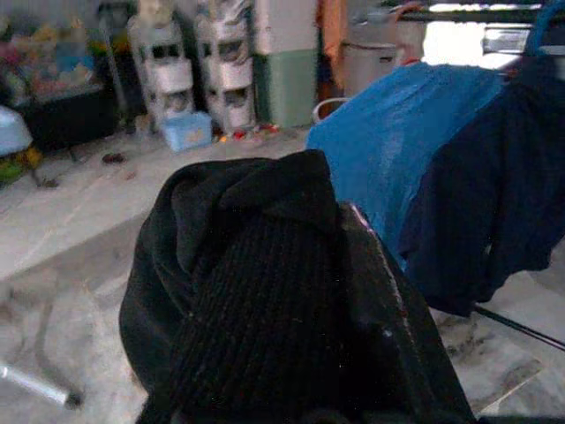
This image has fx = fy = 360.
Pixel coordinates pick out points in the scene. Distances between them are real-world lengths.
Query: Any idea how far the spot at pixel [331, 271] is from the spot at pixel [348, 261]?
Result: 0.5 cm
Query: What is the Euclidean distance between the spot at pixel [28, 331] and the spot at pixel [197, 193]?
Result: 130.2 cm
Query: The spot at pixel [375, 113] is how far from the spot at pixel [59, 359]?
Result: 104.0 cm
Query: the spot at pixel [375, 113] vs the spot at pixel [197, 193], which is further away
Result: the spot at pixel [375, 113]
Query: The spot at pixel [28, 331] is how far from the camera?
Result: 107.9 cm
